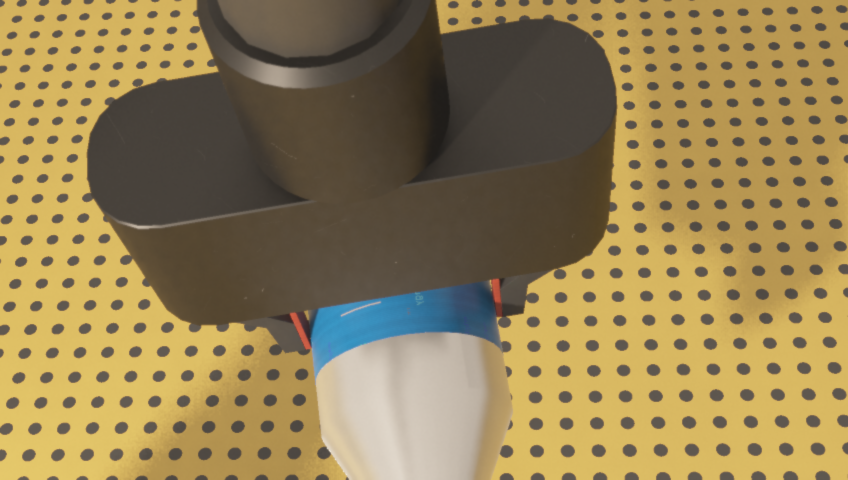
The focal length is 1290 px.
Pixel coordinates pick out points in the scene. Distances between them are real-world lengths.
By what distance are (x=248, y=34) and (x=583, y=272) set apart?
363mm

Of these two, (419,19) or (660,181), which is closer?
(419,19)

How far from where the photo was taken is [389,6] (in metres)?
0.273

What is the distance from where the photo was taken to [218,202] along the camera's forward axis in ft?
1.065

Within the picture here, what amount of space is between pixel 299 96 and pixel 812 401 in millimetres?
363

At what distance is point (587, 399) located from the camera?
571 millimetres

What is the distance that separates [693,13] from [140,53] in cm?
30.8

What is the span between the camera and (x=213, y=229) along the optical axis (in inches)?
12.89

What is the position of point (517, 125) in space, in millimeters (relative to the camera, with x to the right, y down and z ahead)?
(24, -29, 327)

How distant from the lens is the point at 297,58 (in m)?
0.273

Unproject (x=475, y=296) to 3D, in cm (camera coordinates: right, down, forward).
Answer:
(1.7, 1.9, 43.0)

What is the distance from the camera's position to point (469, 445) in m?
0.408

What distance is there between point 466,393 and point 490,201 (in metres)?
0.093

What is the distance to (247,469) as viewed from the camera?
56.2 centimetres

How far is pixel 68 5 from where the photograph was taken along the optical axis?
0.747 metres

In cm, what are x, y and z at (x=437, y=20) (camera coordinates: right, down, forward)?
(0.3, -5.0, 29.3)

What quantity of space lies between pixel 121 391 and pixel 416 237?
28.8cm

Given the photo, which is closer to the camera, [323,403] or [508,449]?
[323,403]

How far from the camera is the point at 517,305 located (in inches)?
17.20

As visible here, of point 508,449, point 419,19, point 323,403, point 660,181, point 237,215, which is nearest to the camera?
point 419,19

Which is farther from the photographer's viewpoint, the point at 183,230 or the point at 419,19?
the point at 183,230

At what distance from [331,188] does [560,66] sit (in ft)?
0.230

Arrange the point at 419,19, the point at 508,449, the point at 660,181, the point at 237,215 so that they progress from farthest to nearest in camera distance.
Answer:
the point at 660,181 → the point at 508,449 → the point at 237,215 → the point at 419,19
